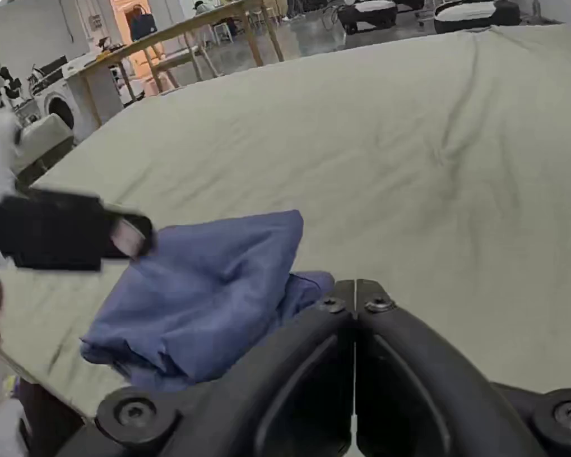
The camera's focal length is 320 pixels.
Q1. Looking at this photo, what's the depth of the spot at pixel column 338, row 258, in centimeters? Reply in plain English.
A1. The distance from the camera to the spot at pixel column 338, row 258 is 31.2 cm.

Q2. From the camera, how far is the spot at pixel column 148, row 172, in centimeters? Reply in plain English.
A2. The spot at pixel column 148, row 172 is at a depth of 63.3 cm.

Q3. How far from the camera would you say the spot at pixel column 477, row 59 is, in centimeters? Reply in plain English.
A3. The spot at pixel column 477, row 59 appears at a camera distance of 57.5 cm.

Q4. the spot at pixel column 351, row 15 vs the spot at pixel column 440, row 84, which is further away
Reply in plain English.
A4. Of the spot at pixel column 351, row 15 and the spot at pixel column 440, row 84, the more remote from the camera is the spot at pixel column 351, row 15.

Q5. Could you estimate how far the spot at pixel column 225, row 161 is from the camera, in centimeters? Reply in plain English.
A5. Looking through the camera, the spot at pixel column 225, row 161 is about 55.2 cm away.

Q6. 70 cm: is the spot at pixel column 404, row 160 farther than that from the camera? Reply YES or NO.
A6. NO

